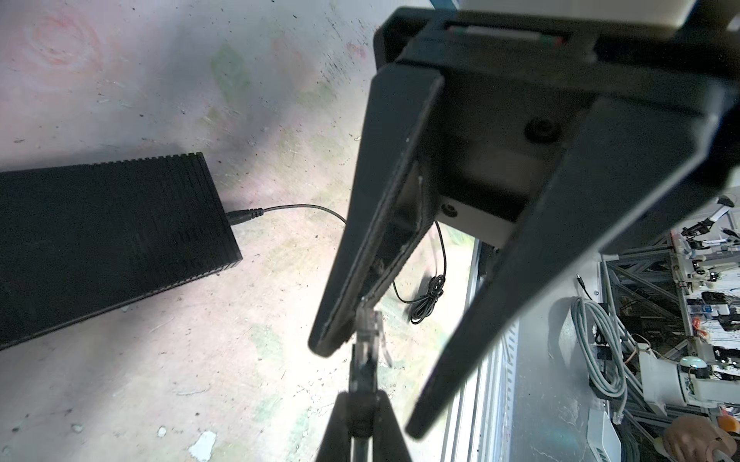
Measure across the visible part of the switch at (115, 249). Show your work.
True size ≈ 6.8 cm
Opposite edges: (106, 162), (121, 306)
Size in pixels = √((121 − 106)² + (306 − 162)²) = 145 px
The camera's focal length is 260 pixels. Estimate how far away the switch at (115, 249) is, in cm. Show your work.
Depth = focal length × true size ÷ size in pixels = 260 × 6.8 ÷ 145 = 12.2 cm
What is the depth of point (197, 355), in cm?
16.1
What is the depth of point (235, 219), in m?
0.170
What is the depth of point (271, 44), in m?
0.230
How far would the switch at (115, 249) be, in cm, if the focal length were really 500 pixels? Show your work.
Depth = focal length × true size ÷ size in pixels = 500 × 6.8 ÷ 145 = 23.4 cm
